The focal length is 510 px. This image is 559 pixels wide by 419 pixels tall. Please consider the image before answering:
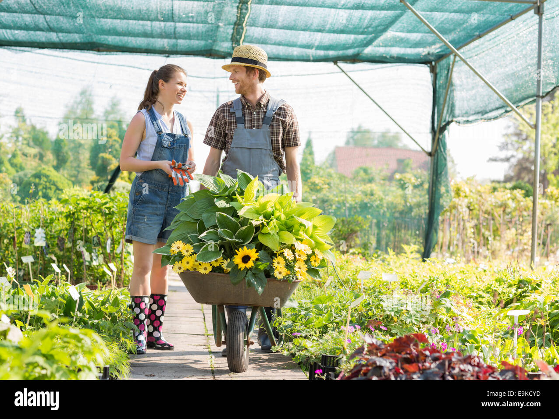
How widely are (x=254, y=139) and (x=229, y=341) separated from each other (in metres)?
1.13

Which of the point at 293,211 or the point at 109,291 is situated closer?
the point at 293,211

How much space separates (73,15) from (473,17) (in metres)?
3.77

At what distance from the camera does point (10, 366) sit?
126 cm

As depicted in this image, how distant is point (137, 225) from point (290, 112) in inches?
42.2

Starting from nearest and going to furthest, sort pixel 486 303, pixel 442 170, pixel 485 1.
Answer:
pixel 486 303
pixel 485 1
pixel 442 170

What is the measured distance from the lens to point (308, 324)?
287 centimetres

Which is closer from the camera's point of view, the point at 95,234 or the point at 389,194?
the point at 95,234

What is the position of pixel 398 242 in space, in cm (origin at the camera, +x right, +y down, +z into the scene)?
(152, 42, 655)

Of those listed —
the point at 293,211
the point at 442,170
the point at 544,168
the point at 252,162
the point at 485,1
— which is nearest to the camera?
the point at 293,211

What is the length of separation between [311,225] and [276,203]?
193mm

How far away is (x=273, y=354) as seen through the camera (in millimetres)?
2885

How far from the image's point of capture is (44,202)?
514 cm

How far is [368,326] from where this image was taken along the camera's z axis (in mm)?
2644

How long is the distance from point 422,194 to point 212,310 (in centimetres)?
445

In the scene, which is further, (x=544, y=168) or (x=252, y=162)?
(x=544, y=168)

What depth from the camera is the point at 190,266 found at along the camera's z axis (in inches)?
90.3

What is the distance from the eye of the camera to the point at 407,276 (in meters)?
3.80

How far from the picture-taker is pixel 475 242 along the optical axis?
6.83m

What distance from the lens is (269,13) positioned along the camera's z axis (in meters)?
4.78

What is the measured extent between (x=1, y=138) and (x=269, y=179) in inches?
163

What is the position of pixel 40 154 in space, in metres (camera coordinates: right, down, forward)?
(-2.70, -0.63, 5.77)

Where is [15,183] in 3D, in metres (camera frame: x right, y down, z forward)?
(-2.89, -0.28, 5.58)
